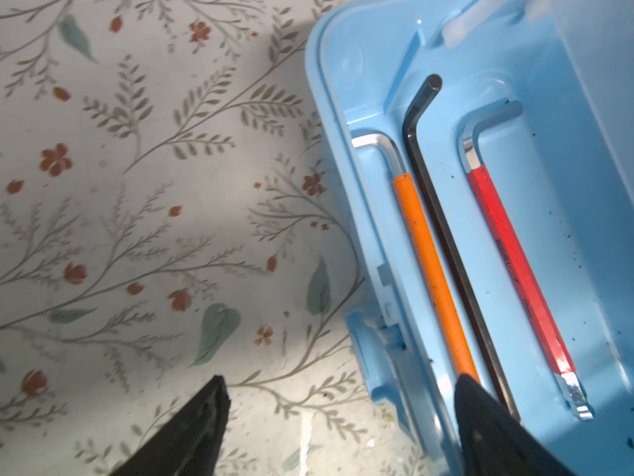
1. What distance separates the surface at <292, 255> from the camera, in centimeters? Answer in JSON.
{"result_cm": 16.0}
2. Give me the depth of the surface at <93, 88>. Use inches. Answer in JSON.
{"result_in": 6.6}
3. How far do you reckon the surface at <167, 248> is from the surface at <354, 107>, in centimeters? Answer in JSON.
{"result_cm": 13.1}
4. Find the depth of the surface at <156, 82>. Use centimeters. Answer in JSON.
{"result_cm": 16.9}
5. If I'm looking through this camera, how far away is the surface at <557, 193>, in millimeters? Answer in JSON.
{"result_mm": 162}
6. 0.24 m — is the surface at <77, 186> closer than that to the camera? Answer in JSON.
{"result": true}
